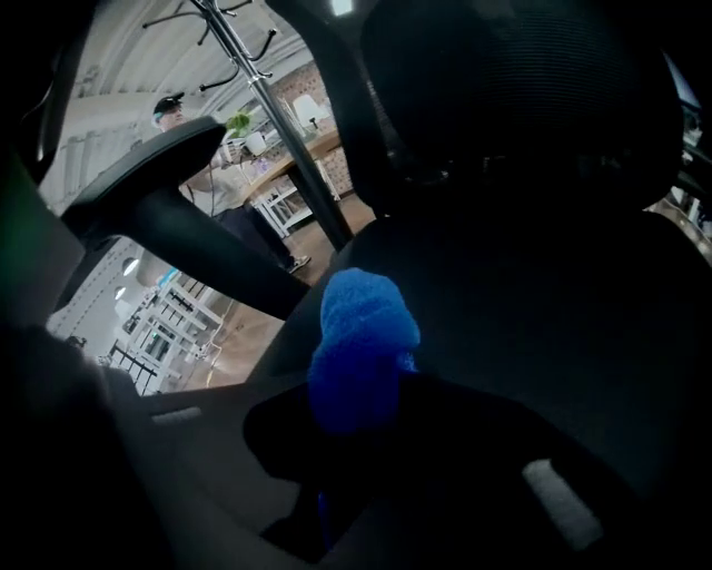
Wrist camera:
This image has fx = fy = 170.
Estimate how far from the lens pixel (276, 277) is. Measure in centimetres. 18 cm
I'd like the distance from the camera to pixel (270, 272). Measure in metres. 0.17 m
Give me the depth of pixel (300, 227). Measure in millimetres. 2372 mm
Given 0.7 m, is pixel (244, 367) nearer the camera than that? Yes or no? No
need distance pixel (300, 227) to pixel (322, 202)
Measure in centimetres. 213 cm
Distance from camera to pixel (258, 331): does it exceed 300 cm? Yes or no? No
